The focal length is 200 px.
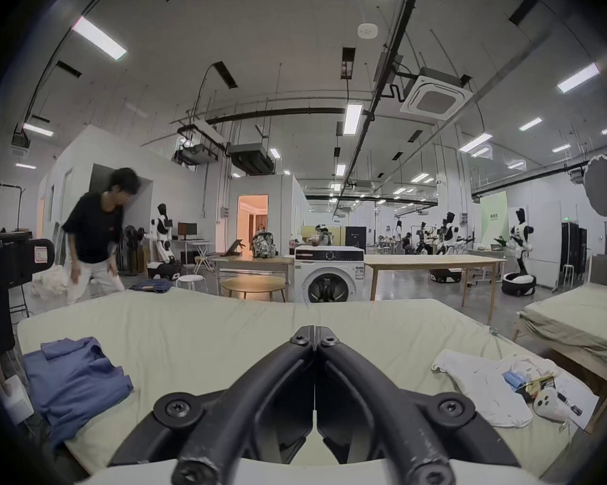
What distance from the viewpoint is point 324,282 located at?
5.508 ft

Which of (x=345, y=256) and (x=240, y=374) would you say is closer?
(x=240, y=374)

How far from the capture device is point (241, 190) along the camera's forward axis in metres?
6.850

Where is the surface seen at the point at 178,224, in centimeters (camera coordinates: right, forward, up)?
(-362.0, 498.8, 52.4)

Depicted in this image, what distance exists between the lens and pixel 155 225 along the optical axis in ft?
10.695

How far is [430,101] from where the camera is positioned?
2.294 m

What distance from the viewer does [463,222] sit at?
507.7cm

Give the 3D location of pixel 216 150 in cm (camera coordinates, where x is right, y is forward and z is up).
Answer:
(-303.4, 593.2, 316.1)

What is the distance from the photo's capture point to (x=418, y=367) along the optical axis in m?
0.441

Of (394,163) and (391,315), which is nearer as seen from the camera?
(391,315)

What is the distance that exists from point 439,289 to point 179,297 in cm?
424.0

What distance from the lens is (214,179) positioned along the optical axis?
613.1cm

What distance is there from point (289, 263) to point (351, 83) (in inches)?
218.50

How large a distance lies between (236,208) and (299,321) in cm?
667.8

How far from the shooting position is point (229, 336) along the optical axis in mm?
670

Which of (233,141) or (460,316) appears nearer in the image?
(460,316)

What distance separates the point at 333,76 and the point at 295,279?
544.8 centimetres

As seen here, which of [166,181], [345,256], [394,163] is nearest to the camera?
[345,256]

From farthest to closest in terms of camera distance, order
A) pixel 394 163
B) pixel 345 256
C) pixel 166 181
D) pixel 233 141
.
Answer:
pixel 394 163, pixel 233 141, pixel 166 181, pixel 345 256

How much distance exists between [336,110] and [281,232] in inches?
167.32

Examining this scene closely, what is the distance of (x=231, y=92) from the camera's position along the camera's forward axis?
4702 mm

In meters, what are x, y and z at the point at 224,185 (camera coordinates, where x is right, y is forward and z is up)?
(-2.797, 6.490, 2.019)

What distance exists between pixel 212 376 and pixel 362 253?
1.424 meters
